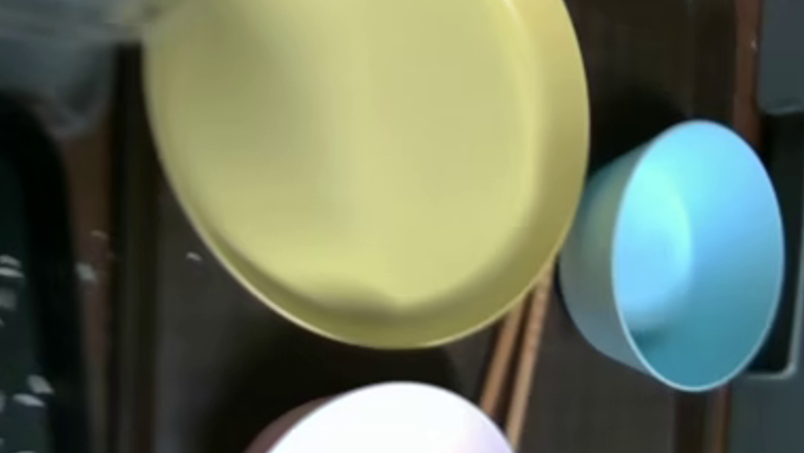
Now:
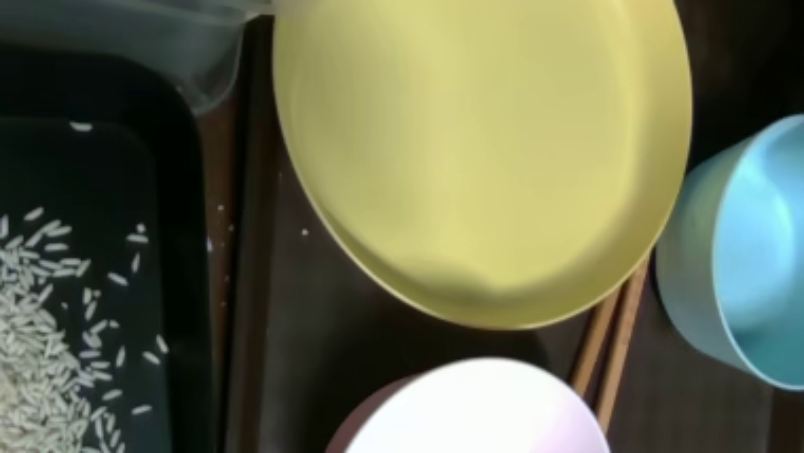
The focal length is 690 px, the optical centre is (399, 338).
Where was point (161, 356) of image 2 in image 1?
[41, 397]
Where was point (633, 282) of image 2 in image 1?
[538, 291]
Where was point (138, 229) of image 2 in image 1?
[1, 261]
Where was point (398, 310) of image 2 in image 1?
[297, 334]
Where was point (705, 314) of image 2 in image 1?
[607, 319]
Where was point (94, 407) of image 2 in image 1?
out of view
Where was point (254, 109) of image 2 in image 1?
[131, 128]
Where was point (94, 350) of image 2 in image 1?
out of view
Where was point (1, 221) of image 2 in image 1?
out of view
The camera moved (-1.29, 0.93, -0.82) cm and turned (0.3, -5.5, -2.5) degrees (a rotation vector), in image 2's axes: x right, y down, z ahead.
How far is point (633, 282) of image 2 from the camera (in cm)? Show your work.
In image 1: (538, 291)
Lens distortion: small
With the camera's turn undone = (538, 291) rotated by (-0.3, 5.5, 2.5) degrees = (610, 301)
Shift in x = 610 - 633 = -23 px
Pixels from centre = 610 - 399 = 211 px
Depth = (focal length * move right - pixels from centre * move ahead) / shift = (690 * (-1.29) - 211 * (-0.82)) / (-23) = (-890.1 - (-173.02)) / (-23) = -717.08 / (-23) = 31.2 cm
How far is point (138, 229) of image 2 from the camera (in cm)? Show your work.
In image 1: (1, 261)
Lens distortion: small
With the camera's turn undone = (1, 261) rotated by (-0.3, 5.5, 2.5) degrees = (88, 253)
Shift in x = 88 - 138 = -50 px
Pixels from centre = 88 - 399 = -311 px
Depth = (focal length * move right - pixels from centre * move ahead) / shift = (690 * (-1.29) - (-311) * (-0.82)) / (-50) = (-890.1 - 255.02) / (-50) = -1145.12 / (-50) = 22.9 cm
